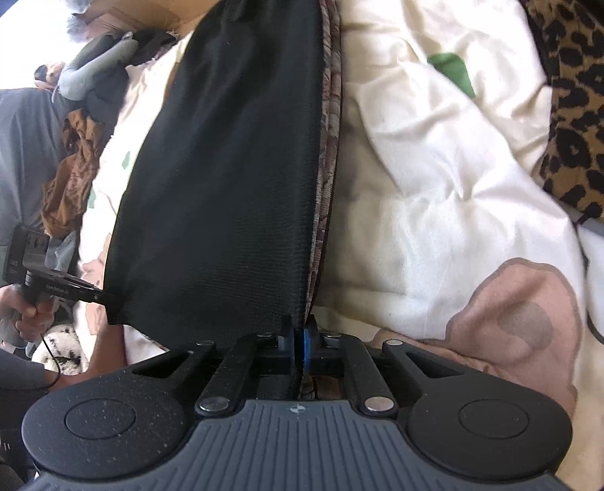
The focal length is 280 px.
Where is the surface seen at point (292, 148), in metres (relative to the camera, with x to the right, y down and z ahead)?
(-0.003, -0.058, 0.144)

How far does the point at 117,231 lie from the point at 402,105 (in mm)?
333

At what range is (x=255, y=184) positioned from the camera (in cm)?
16.1

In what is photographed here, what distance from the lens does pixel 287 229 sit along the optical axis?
5.43 inches

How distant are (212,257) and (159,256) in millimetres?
96

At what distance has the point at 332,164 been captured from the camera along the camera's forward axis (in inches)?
5.41

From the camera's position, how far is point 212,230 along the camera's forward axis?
7.24 inches

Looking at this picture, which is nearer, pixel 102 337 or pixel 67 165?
pixel 102 337

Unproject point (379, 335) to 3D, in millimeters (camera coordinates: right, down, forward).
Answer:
(47, 47, 152)

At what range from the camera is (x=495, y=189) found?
4.62 inches

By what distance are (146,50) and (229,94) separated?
23.17 inches

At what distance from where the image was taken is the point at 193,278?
0.198 m

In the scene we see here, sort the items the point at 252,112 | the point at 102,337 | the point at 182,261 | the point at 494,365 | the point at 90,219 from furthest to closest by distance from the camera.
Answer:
the point at 90,219, the point at 102,337, the point at 182,261, the point at 252,112, the point at 494,365

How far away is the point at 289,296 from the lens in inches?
5.20

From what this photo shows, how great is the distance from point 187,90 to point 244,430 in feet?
1.068

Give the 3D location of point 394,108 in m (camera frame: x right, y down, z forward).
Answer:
(0.064, -0.097, 0.160)

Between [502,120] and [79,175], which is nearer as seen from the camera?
[502,120]

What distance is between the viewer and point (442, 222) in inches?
5.43

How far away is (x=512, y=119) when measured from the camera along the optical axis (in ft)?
0.378

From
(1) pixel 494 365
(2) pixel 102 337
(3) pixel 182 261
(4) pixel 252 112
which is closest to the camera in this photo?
(1) pixel 494 365

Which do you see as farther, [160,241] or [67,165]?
[67,165]

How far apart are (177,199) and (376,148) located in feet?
0.548

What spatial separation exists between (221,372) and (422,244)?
12.3cm
